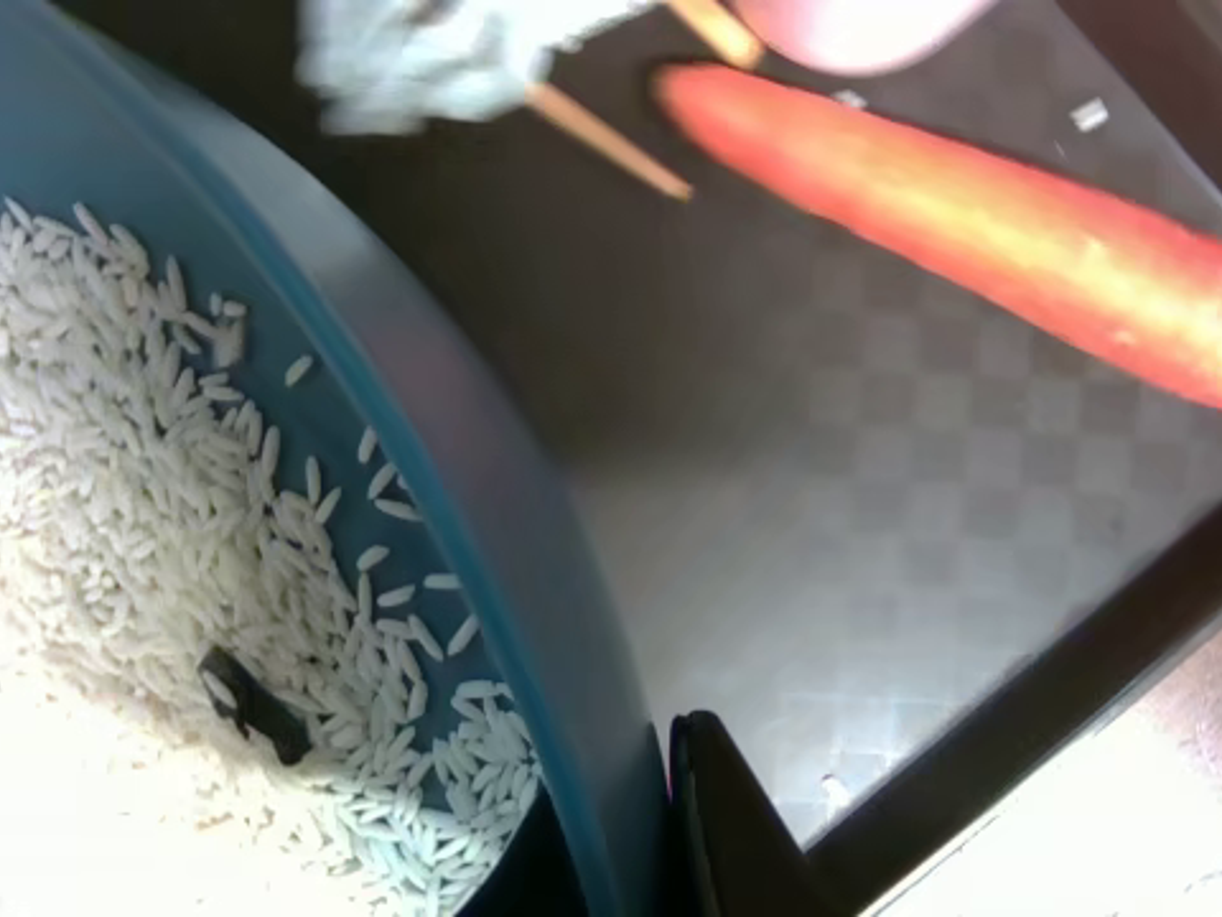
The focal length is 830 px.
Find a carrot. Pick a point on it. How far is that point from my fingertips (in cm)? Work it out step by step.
Where the fingertips would meet: pixel (644, 752), depth ≈ 9.5 cm
Carrot: pixel (1131, 284), depth ≈ 15.4 cm
Ahead = object depth - fingertip depth = 15.4 - 9.5 = 5.9 cm
Right of the fingertips ≈ 9.1 cm
Down from the fingertips ≈ -6.7 cm
Straight-line distance = sqrt(ahead^2 + right^2 + down^2) = sqrt(5.9^2 + 9.1^2 + (-6.7)^2) = 12.7 cm
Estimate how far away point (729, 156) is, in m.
0.17
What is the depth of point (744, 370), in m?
0.18
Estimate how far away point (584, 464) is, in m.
0.19
